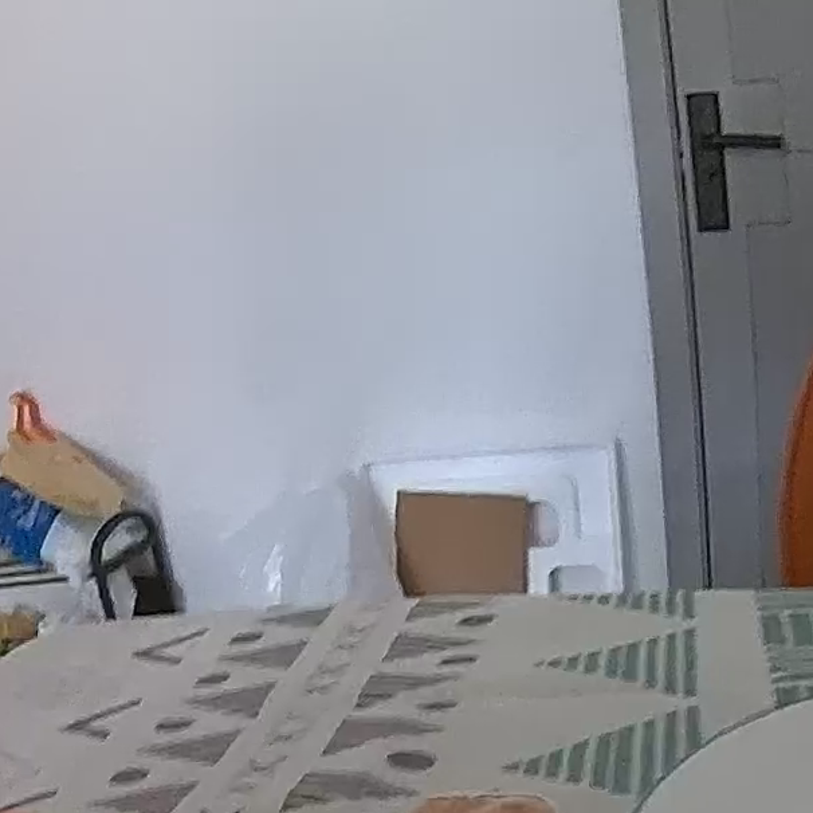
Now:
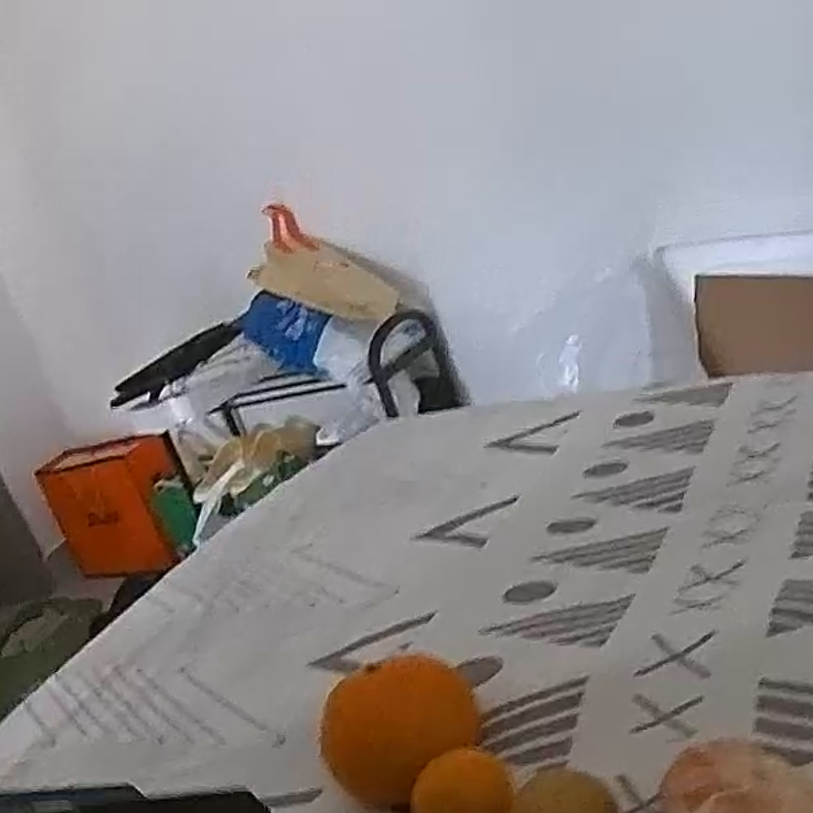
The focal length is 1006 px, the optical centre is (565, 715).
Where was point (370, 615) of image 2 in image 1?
[14, 788]
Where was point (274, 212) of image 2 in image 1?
[20, 400]
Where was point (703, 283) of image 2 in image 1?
[403, 499]
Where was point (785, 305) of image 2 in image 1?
[479, 522]
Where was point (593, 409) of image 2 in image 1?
[220, 627]
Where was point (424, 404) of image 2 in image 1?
[139, 601]
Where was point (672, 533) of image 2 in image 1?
[245, 733]
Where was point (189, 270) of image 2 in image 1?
out of view
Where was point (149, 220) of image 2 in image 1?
out of view
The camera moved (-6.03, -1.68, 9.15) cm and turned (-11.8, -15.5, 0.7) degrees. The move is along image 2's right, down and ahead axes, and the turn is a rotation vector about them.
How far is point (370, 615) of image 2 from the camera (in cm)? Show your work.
Match in image 1: (14, 788)
Lens distortion: too large to triangulate
Depth by eye ≈ 35.8 cm
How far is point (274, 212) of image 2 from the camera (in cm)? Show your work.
Match in image 1: (20, 400)
Lens distortion: too large to triangulate
Depth by eye ≈ 174.8 cm
